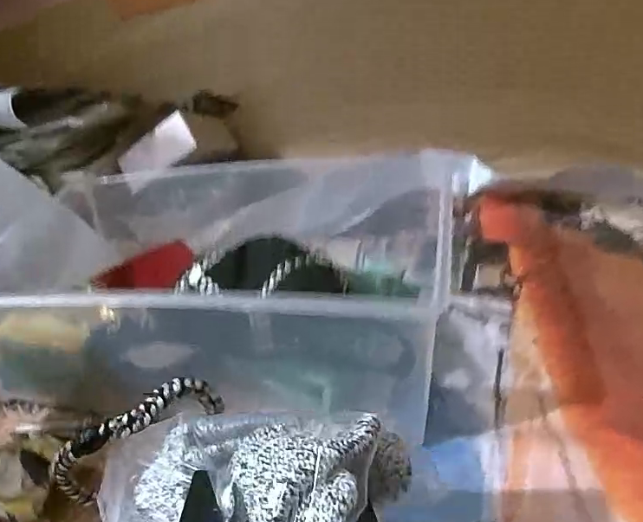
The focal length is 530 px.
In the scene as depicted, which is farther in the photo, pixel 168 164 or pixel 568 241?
pixel 168 164

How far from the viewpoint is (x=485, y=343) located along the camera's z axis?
0.266m

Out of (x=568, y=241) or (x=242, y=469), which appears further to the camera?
(x=568, y=241)

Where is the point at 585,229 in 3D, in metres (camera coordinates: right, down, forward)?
(0.203, -0.031, 0.379)

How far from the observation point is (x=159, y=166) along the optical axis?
1.324 ft

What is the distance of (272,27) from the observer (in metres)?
0.404

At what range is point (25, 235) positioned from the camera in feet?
0.983

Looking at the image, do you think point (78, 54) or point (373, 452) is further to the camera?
point (78, 54)

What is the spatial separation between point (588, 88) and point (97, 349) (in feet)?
1.222

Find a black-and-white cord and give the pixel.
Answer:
(132, 419)

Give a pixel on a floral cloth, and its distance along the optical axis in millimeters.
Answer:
[2, 488], 181 millimeters

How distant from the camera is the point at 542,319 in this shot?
278 mm

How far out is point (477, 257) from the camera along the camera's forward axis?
0.346 metres

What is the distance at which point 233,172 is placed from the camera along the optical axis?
0.338 metres

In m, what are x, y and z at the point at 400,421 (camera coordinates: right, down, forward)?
(0.032, 0.063, 0.205)

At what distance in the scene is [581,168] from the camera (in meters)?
0.382

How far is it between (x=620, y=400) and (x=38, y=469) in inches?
10.41

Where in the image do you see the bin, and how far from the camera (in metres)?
(218, 324), 0.196 metres

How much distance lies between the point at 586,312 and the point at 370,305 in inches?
6.62

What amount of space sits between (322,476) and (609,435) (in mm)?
159
